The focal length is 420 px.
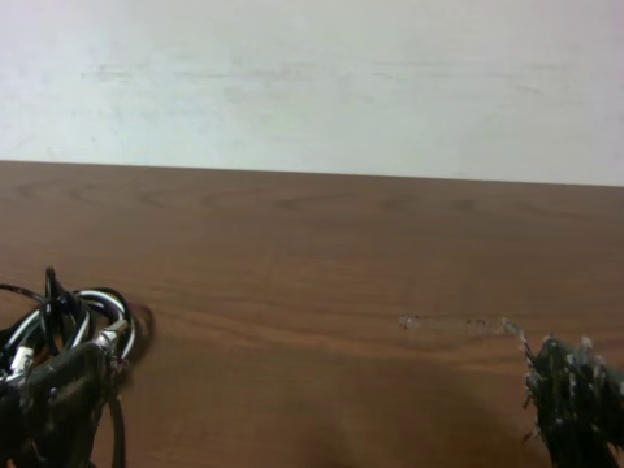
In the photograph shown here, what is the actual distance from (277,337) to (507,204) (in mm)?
350

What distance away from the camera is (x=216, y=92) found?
595mm

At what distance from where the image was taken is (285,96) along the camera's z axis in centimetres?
58.3

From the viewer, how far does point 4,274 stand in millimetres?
429

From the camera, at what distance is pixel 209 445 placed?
0.865ft

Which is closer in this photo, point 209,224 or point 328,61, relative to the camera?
point 209,224

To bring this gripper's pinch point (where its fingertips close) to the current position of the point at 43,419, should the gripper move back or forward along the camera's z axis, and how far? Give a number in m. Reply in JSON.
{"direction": "back", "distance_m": 0.023}

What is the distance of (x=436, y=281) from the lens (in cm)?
39.8

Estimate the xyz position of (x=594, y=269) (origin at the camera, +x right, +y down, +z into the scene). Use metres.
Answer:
(0.273, 0.035, 0.404)

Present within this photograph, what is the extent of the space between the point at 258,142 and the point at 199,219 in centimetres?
16.8

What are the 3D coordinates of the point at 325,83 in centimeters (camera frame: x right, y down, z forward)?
(1.8, -20.2, 56.5)

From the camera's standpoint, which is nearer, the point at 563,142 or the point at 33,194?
the point at 563,142

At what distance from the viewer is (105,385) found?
0.093m

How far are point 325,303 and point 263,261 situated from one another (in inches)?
3.63

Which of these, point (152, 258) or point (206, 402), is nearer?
point (206, 402)

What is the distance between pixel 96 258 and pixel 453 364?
369 millimetres

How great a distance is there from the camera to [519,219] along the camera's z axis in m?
0.493

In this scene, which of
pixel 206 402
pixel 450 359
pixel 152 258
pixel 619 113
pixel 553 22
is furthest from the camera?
pixel 619 113

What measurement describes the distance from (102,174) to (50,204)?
0.341ft

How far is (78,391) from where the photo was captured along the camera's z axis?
0.081 m

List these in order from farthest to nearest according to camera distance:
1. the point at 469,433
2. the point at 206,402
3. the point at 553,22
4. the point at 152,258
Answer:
the point at 553,22
the point at 152,258
the point at 206,402
the point at 469,433

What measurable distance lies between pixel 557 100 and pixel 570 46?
64mm

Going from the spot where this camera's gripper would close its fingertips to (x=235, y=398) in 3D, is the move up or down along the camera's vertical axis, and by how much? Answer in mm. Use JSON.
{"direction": "down", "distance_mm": 80}

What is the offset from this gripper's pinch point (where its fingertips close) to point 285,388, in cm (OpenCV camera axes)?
(-1.9, 7.5, 20.5)

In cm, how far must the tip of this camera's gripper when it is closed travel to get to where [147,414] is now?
23.7

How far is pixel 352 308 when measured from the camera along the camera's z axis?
0.369 m

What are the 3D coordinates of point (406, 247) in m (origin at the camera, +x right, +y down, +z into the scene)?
(0.100, 0.014, 0.448)
